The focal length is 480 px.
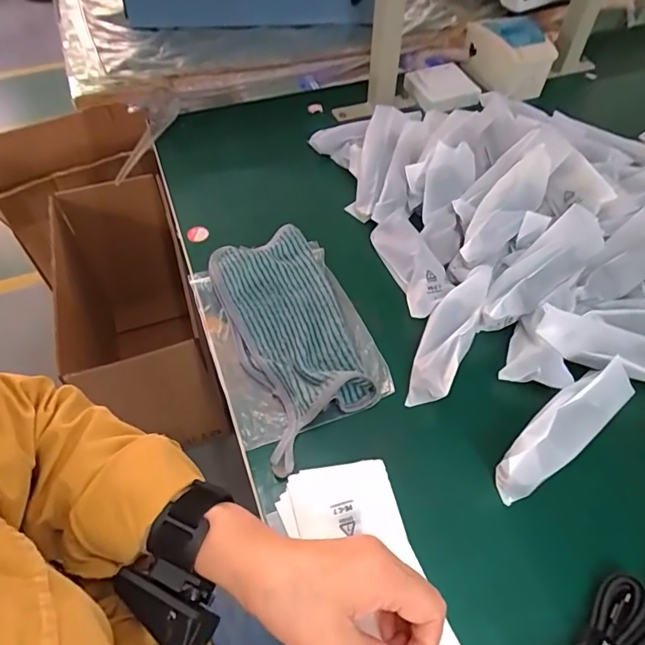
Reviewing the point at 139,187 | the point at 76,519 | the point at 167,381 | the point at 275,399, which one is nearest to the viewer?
the point at 76,519

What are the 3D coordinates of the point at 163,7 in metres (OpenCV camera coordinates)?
(-0.227, -0.449, 0.684)

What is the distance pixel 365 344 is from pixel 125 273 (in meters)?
1.042

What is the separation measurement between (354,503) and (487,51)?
2.241 ft

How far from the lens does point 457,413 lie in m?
0.432

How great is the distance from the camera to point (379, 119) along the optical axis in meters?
0.590

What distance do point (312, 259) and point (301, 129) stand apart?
251mm

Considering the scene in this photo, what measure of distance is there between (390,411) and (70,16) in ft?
2.567

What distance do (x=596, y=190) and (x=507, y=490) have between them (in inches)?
12.19

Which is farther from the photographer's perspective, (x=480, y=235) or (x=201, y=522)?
(x=480, y=235)

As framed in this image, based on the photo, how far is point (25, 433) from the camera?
0.295 m

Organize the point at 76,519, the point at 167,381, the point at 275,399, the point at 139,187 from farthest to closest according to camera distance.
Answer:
the point at 139,187
the point at 167,381
the point at 275,399
the point at 76,519

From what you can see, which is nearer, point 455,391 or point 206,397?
point 455,391

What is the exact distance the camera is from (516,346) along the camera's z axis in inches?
17.40

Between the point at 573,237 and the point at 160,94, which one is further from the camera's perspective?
the point at 160,94

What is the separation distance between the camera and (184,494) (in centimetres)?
30.7

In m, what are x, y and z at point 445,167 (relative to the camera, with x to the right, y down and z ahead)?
(0.137, -0.173, 0.536)

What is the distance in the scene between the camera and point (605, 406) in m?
0.401

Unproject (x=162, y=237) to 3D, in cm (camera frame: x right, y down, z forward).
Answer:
(-42.0, -22.4, 125.9)

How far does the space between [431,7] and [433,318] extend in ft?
1.902

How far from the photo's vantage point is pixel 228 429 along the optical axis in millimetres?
1170

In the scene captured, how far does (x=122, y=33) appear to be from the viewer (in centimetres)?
71.9

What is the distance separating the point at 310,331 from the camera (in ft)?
1.546
